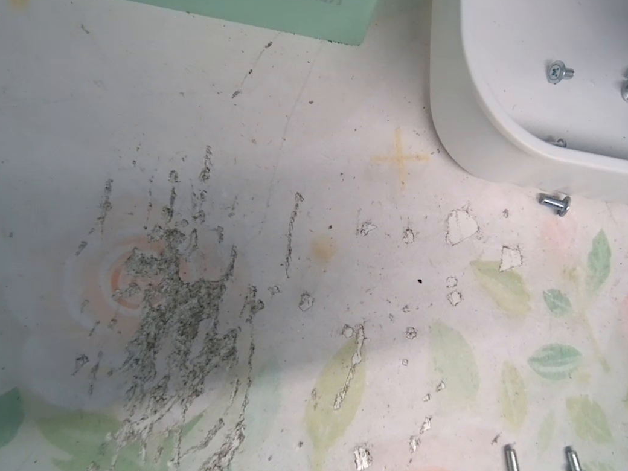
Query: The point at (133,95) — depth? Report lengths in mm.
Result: 212 millimetres.
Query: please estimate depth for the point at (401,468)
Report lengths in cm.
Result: Depth: 19.7 centimetres.
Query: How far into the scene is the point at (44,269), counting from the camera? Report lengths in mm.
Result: About 198 millimetres from the camera.
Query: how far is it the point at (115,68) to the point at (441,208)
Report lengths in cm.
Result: roughly 17.0 centimetres
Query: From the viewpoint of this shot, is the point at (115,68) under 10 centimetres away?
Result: no
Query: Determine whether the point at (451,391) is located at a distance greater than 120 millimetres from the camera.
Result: yes
